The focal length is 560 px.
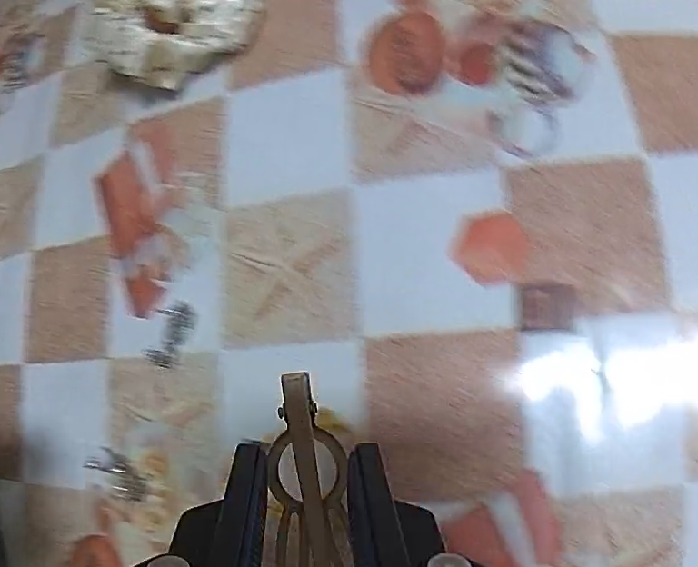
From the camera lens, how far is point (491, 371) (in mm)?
211

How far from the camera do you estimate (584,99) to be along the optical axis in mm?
226

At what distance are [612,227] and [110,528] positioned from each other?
267mm

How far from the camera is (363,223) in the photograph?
0.240 metres

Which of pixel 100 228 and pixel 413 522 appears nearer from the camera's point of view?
pixel 413 522

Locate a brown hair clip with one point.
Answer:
(305, 494)

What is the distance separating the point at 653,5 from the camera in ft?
0.744

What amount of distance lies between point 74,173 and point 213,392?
16.4 cm

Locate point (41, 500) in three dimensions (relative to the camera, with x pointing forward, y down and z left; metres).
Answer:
(0.251, 0.115, 0.164)

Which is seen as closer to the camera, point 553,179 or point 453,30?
point 553,179

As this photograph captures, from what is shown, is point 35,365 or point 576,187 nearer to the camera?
point 576,187

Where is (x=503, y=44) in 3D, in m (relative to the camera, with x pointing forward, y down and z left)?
(0.243, -0.114, -0.074)

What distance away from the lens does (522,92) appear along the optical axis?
0.769 feet

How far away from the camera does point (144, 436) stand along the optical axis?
24.3cm

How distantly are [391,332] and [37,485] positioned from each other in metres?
0.206

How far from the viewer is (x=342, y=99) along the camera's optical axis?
25.8cm

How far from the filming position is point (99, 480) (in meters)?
0.244

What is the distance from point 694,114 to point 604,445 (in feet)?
0.496
